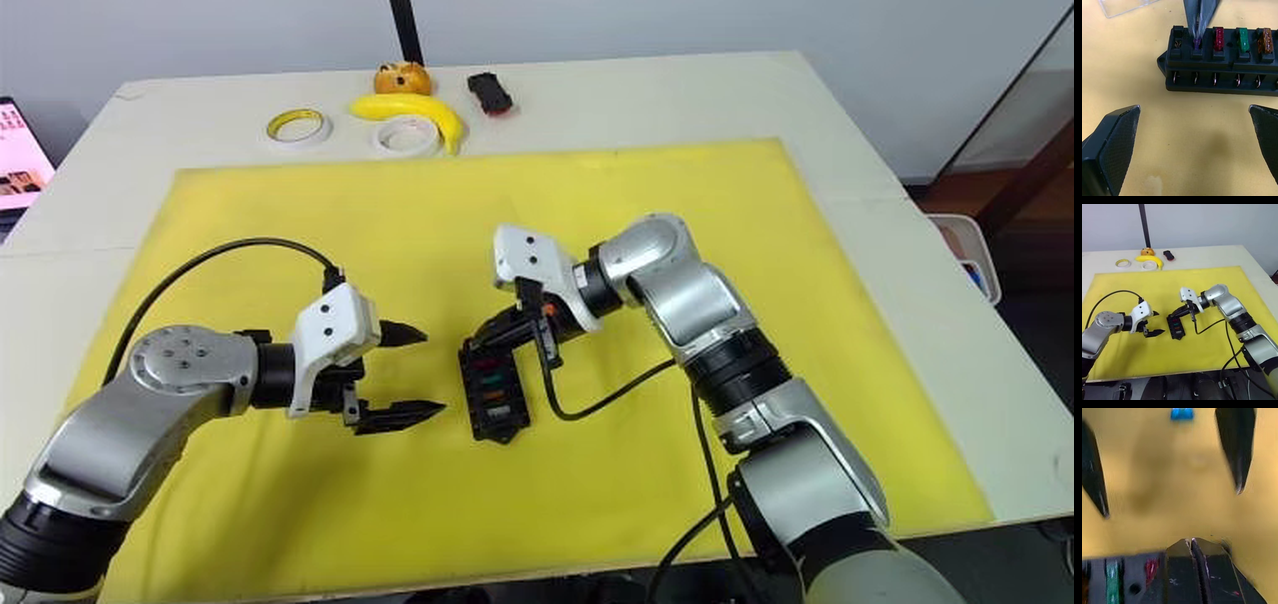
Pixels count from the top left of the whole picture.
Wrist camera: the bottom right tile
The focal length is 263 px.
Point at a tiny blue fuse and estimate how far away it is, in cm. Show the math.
Pixel: (1181, 413)
Edge pixels: (1170, 412), (1193, 412)
Size in the image = 1193 - 1170 = 23 px
Actual size ≈ 1.8 cm
Distance from the camera = focal length × actual size / size in the image = 263 × 1.8 / 23 = 20.6 cm
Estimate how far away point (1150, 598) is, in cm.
6.5
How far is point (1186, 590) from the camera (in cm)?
6.4
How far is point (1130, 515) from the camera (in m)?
0.165
